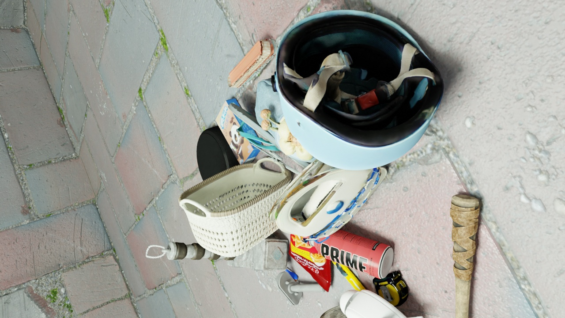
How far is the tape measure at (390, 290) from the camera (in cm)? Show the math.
Edge pixels: (388, 273), (399, 306)
True size parallel to the image plane ≈ 6.4 cm
Apparent size = √((399 − 388)² + (306 − 273)²) = 35 px
Focal length ≈ 410 px
Distance from the camera = focal length × true size / apparent size = 410 × 6.4 / 35 = 75.0 cm
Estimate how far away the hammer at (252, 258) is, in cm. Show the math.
Edge pixels: (145, 254), (288, 254)
True size parallel to the image plane ≈ 34.3 cm
Apparent size = 288 − 145 = 143 px
Distance from the camera = focal length × true size / apparent size = 410 × 34.3 / 143 = 98.3 cm
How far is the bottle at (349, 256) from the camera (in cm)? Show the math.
Edge pixels: (313, 241), (390, 271)
True size parallel to the image plane ≈ 15.8 cm
Apparent size = √((390 − 313)² + (271 − 241)²) = 83 px
Distance from the camera = focal length × true size / apparent size = 410 × 15.8 / 83 = 78.0 cm
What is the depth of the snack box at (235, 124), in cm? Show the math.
Edge pixels: (224, 102), (255, 157)
True size parallel to the image plane ≈ 16.0 cm
Apparent size = √((255 − 224)² + (157 − 102)²) = 63 px
Distance from the camera = focal length × true size / apparent size = 410 × 16.0 / 63 = 104.1 cm
